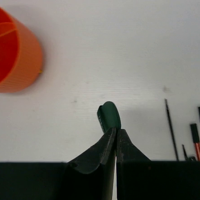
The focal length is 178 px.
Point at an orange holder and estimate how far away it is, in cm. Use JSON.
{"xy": [6, 49], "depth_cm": 32.7}
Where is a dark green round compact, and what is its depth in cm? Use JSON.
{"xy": [109, 115], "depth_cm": 15.9}
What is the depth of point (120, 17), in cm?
36.3
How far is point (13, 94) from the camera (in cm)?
38.5
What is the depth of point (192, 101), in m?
0.355
